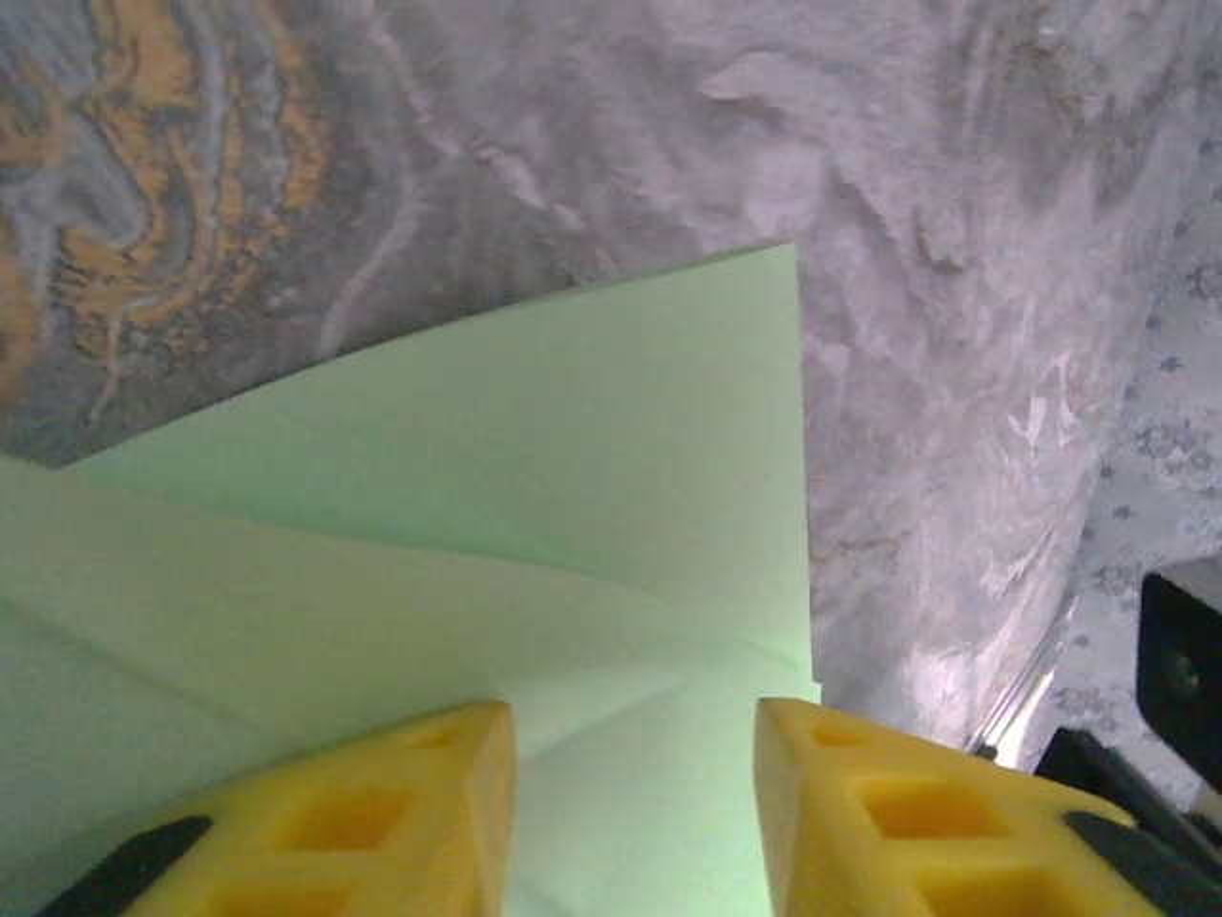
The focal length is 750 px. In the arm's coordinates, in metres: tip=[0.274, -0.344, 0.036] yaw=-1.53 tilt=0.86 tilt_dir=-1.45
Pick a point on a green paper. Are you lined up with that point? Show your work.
Green paper: at (600, 430)
Spot straight below the gripper: (565, 701)
Offset right in the picture ≈ 0.008 m
Offset up in the picture ≈ 0.036 m
Picture right, in the arm's axes = (cos(yaw), sin(yaw)) = (cos(-1.53), sin(-1.53)) = (0.041, -0.999)
Picture up, in the arm's axes = (-sin(yaw), cos(yaw)) = (0.999, 0.041)
Move = offset right · picture right + offset up · picture up = 0.008 · (0.041, -0.999) + 0.036 · (0.999, 0.041) = (0.036, -0.007) m
New position = tip + move = (0.274, -0.344) + (0.036, -0.007) = (0.310, -0.351) m
Distance to move = √(0.036² + (-0.007)²) = 0.037 m
Lined up (within 0.02 m)? 0.037 ≥ 0.02, so no
